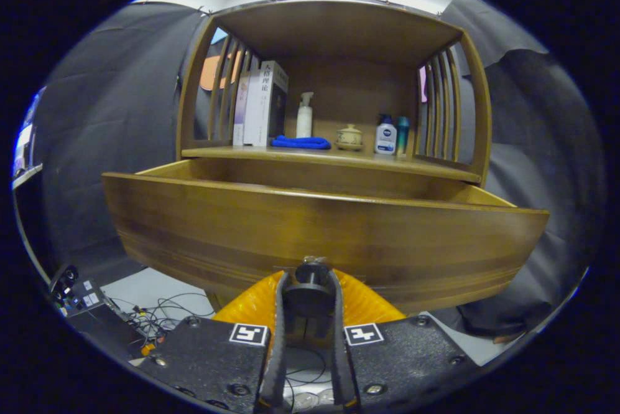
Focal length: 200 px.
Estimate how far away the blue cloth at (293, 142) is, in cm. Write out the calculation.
Actual size ≈ 14.5 cm
Endpoints: (271, 142), (330, 144)
Apparent size = √((330 − 271)² + (144 − 142)²) = 59 px
Depth = focal length × actual size / apparent size = 200 × 14.5 / 59 = 49.2 cm
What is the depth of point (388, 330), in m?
0.057
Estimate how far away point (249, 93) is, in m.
0.438
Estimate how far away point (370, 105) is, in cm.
55.0
